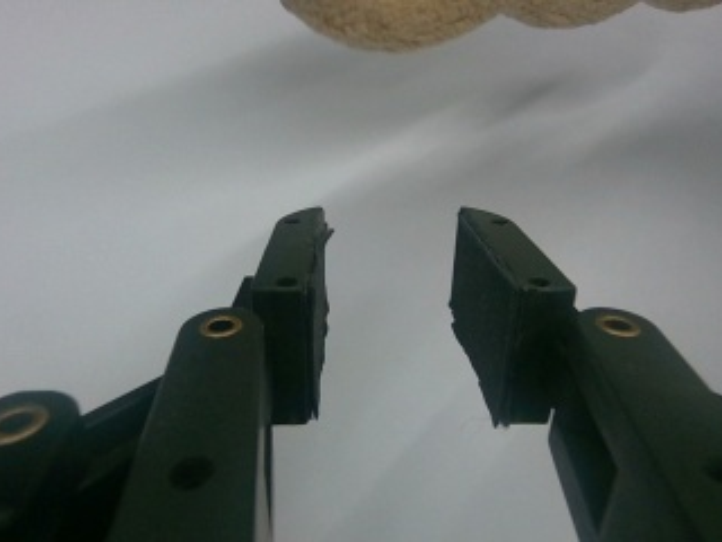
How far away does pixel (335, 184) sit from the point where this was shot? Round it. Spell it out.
Twenty-three centimetres.
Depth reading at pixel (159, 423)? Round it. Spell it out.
Six centimetres.
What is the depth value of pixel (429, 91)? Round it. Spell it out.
Thirty centimetres.
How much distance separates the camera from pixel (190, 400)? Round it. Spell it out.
Six centimetres.
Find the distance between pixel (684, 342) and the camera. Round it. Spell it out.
Twenty centimetres.
